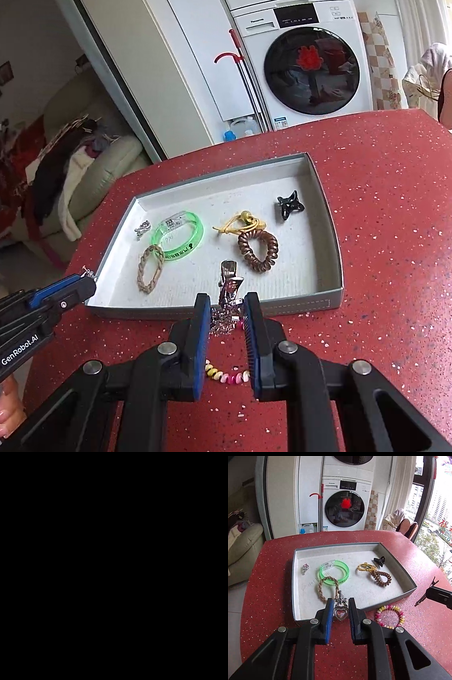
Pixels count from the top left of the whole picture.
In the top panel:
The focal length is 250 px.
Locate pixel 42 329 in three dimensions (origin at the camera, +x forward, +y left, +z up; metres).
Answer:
(0.115, 0.118, -0.064)

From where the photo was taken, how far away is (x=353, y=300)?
19.4 centimetres

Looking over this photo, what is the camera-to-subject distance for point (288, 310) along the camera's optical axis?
200 millimetres

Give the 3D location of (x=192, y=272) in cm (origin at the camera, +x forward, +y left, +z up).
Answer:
(28.0, 3.9, -5.4)

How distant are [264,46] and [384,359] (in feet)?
4.12

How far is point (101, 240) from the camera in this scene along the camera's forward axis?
0.42 metres

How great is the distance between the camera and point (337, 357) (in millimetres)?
165

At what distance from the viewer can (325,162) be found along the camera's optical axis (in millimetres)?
340

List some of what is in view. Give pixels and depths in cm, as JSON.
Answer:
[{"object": "red speckled table", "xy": [431, 286], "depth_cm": 16.5}, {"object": "silver sparkly hair clip", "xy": [229, 286], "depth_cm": 12.9}]

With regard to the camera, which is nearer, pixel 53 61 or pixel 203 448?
pixel 203 448

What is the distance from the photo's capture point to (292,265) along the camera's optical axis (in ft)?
0.79

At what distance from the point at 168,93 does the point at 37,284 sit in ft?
5.40

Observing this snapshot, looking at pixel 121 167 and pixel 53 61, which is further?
pixel 53 61

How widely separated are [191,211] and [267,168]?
0.13 meters

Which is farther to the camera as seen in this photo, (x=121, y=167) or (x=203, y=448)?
(x=121, y=167)

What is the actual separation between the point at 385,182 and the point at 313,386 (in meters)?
0.31

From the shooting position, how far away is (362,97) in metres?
1.03

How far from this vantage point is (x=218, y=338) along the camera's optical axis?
21.5cm
